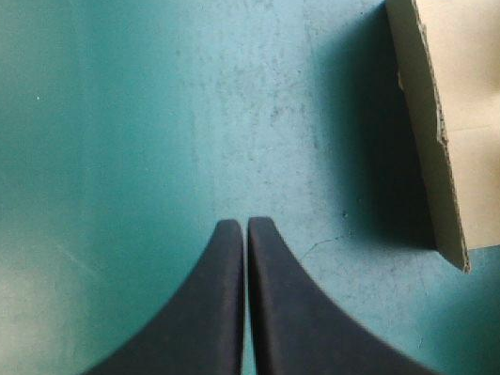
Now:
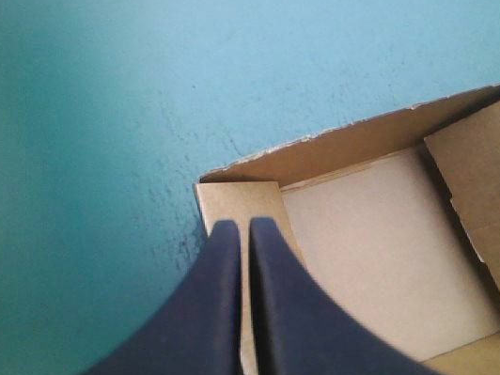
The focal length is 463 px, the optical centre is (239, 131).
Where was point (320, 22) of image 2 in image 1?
out of view
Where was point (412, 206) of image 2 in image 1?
out of view
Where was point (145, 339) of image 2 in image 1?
on the gripper
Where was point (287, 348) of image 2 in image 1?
on the gripper
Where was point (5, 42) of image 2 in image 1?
out of view
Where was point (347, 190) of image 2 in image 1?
out of view
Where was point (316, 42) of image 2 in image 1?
out of view
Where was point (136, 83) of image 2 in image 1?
out of view
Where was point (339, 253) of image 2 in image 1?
out of view
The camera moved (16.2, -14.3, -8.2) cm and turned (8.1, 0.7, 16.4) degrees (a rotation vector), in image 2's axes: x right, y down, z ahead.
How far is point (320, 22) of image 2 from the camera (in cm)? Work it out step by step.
Same point in image 1: out of view, so can't triangulate
Depth by eye ~ 50.8 cm
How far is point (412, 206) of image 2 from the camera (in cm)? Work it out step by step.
Same point in image 1: out of view, so can't triangulate
Depth by eye ~ 43.4 cm
